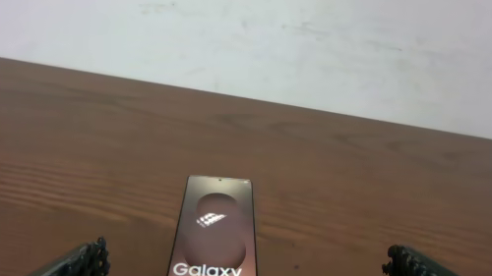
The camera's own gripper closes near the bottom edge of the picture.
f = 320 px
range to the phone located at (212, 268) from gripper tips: 19 cm
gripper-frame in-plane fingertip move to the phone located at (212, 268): 4 cm to the left and 14 cm down
